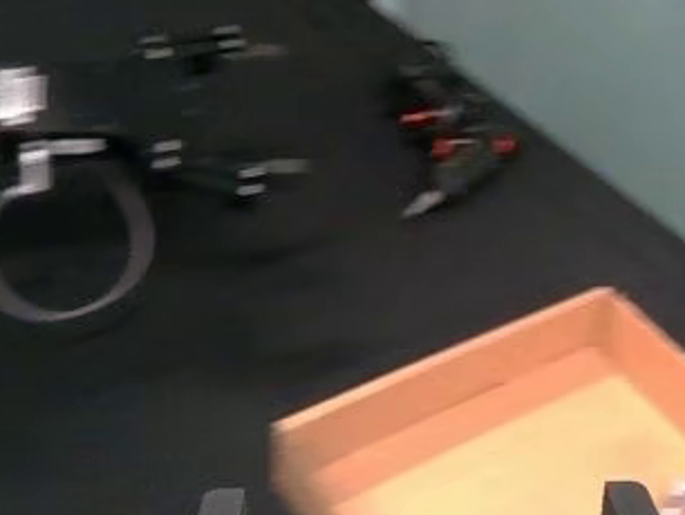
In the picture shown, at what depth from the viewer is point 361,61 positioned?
0.715 m

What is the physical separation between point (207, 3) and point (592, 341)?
464 mm

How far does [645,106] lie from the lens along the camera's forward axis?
2.999 feet

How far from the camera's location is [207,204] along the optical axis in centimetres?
55.7

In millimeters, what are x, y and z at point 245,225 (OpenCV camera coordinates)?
(-60, -20, 546)

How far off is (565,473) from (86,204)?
1.047ft

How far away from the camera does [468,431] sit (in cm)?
44.2

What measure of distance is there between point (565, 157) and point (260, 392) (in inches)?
12.19

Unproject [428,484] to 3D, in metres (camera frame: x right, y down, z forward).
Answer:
(0.040, 0.105, 0.416)

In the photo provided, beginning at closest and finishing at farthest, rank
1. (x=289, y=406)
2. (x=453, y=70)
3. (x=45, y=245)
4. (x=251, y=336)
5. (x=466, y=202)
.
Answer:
(x=289, y=406)
(x=251, y=336)
(x=45, y=245)
(x=466, y=202)
(x=453, y=70)

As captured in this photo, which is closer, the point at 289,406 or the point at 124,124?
the point at 124,124

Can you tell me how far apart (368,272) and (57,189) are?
20.1 centimetres

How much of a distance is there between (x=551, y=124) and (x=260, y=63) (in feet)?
1.551

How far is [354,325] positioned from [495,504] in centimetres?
12.7

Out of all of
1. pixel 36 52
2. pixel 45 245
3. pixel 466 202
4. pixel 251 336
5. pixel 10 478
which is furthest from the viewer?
pixel 36 52

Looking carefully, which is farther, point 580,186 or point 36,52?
point 36,52

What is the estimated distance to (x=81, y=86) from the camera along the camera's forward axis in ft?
1.383

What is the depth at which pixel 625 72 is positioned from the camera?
92.2 cm

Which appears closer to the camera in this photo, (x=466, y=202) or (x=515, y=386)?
(x=515, y=386)

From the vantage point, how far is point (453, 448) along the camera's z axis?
1.420 feet

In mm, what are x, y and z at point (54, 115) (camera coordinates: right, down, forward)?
(-133, -66, 408)

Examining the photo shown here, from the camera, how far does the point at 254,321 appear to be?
486 millimetres

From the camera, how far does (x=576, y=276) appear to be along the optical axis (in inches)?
21.22
